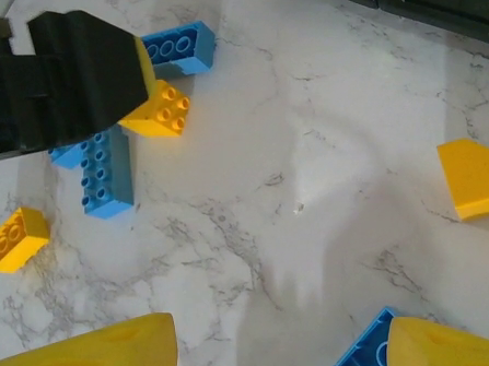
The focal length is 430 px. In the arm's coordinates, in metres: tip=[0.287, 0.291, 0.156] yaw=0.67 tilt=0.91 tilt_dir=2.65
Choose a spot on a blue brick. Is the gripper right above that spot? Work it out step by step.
Blue brick: at (182, 52)
Spot straight below the gripper: (415, 341)
Error right in the picture ≈ -0.142 m
Error up in the picture ≈ 0.199 m
Picture right, in the arm's axes = (cos(yaw), sin(yaw)) = (cos(0.67), sin(0.67)) = (0.784, 0.621)
Picture up, in the arm's axes = (-sin(yaw), cos(yaw)) = (-0.621, 0.784)
Move = error right × picture right + error up × picture up = -0.142 × (0.784, 0.621) + 0.199 × (-0.621, 0.784) = (-0.235, 0.068) m
Target = tip + move = (0.287, 0.291) + (-0.235, 0.068) = (0.052, 0.359) m
Length of the move = √((-0.235)² + 0.068²) = 0.245 m
Lined up (within 0.02 m)? 0.245 ≥ 0.02, so no
